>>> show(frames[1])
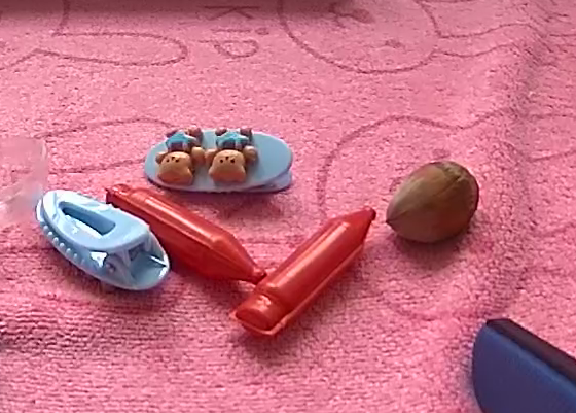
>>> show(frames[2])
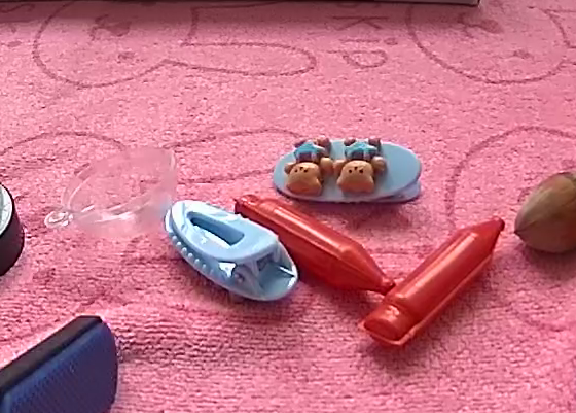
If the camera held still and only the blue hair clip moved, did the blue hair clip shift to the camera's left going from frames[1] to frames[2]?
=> no
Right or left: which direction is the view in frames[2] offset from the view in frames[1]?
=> left
